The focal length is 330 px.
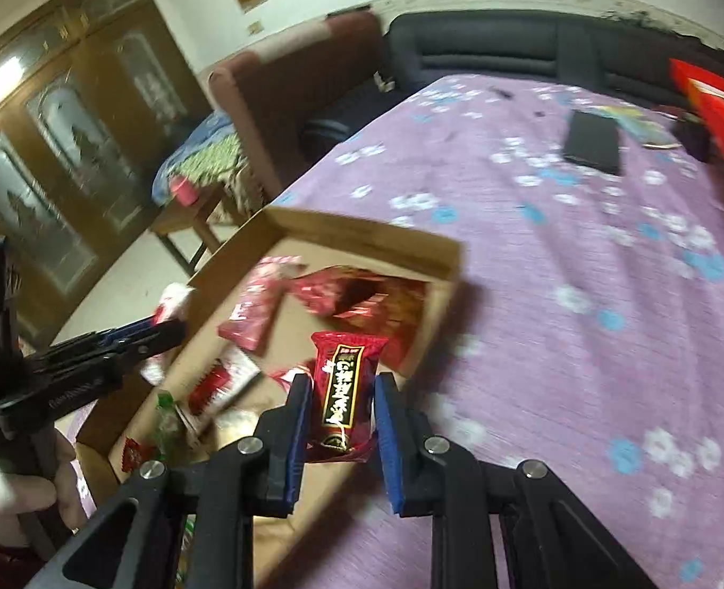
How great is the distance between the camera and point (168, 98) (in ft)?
7.539

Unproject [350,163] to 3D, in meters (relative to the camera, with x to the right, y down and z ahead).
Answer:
(-0.013, -0.162, 0.381)

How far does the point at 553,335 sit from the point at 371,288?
0.126 metres

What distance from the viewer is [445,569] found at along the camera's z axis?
43 mm

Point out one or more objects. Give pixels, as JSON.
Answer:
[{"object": "dark wooden cabinet", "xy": [43, 144]}]

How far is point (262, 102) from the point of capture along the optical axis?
1.101 m

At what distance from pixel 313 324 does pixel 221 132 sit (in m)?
2.312

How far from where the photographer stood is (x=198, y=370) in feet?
0.807

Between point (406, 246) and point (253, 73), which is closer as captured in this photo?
point (406, 246)

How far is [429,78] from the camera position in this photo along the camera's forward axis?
1.234m

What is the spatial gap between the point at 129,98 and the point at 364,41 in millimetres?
2268

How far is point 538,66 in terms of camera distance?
93.4cm

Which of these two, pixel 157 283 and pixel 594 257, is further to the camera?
pixel 157 283

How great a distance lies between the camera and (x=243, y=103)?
104.5 centimetres

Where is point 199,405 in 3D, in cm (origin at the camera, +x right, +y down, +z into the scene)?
(-11.7, 8.1, 20.7)

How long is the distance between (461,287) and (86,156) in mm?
3197

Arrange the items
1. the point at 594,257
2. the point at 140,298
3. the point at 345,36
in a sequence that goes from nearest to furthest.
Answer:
1. the point at 594,257
2. the point at 345,36
3. the point at 140,298

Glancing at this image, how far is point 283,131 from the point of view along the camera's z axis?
48.84 inches
